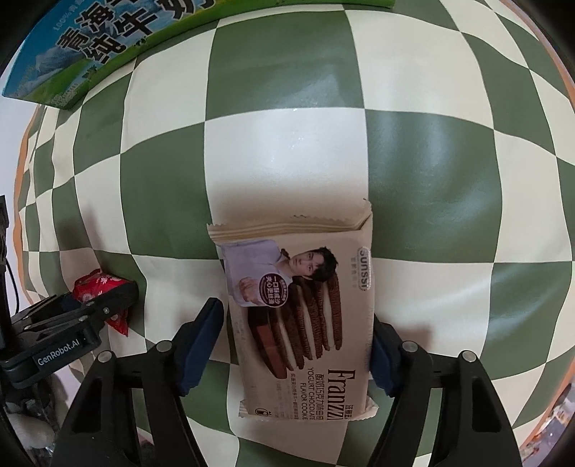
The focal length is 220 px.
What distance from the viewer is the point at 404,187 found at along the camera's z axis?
12.7 centimetres

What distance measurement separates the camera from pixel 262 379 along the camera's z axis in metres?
0.137

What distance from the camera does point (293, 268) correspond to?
12.3cm

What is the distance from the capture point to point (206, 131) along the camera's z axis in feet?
0.490

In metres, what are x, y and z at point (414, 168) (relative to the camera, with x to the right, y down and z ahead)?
(0.085, -0.050, 0.122)

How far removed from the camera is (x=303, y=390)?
13.1cm

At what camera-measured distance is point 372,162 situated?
0.428 ft

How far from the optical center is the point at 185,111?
14.7cm

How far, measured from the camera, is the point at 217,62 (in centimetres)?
12.7

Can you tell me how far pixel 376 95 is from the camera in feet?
0.369
